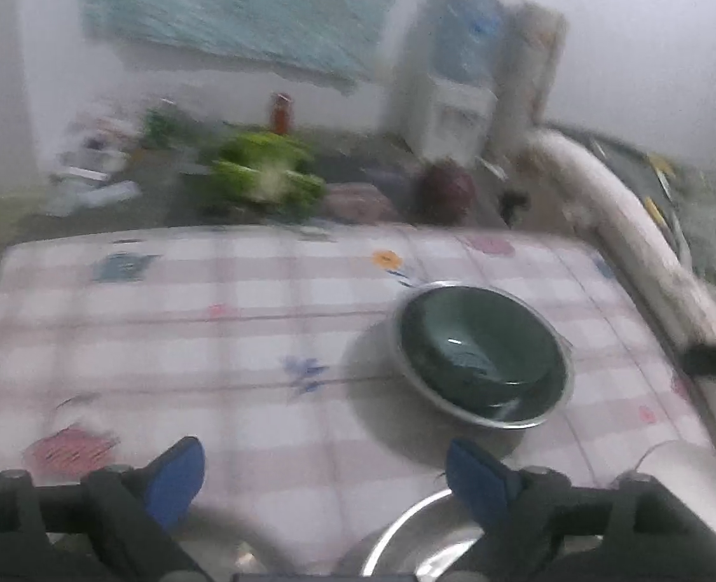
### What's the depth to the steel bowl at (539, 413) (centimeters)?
Approximately 34.6 centimeters.

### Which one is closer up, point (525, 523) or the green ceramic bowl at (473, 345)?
Point (525, 523) sits closer.

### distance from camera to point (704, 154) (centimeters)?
239.1 centimeters.

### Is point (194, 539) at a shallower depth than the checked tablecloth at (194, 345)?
Yes.

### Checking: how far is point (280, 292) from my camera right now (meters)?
Around 0.469 meters.

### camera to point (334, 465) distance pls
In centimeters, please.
Its depth is about 33.2 centimeters.

